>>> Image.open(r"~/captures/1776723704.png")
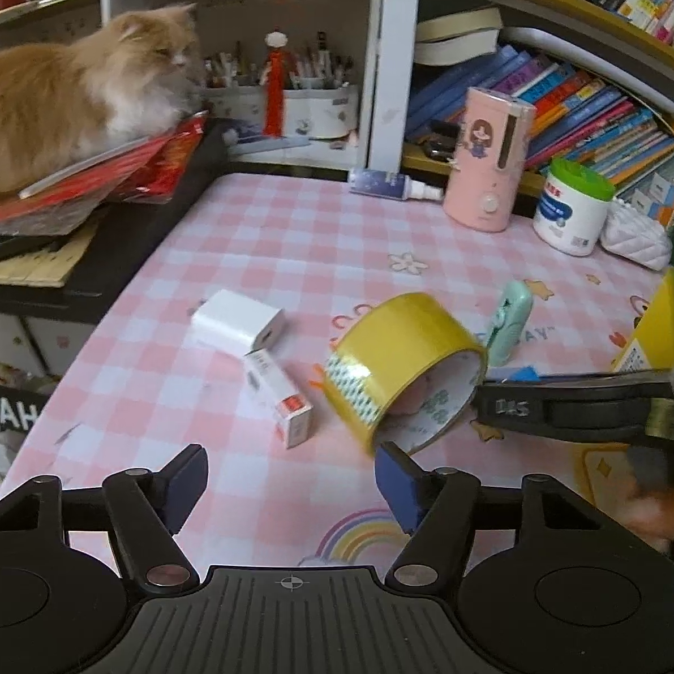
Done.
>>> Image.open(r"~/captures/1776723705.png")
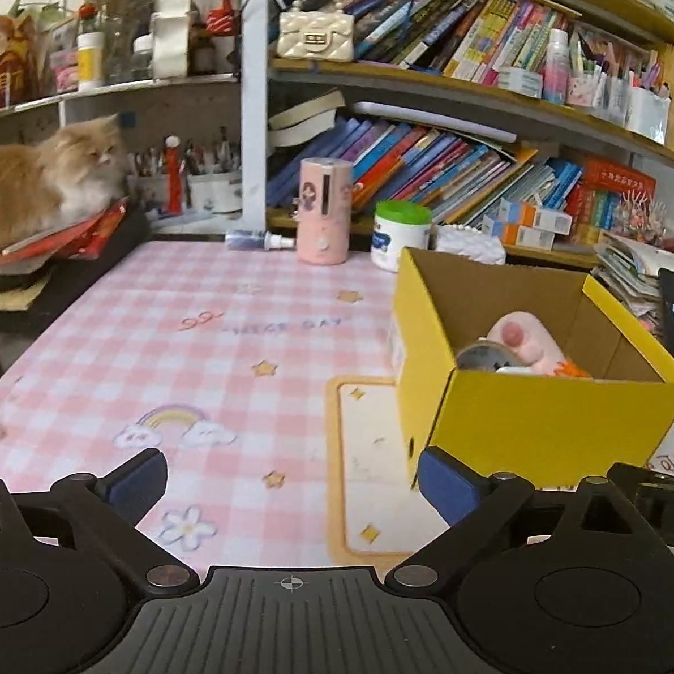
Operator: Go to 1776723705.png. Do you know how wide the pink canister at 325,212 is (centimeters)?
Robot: Just about 8.4 cm.
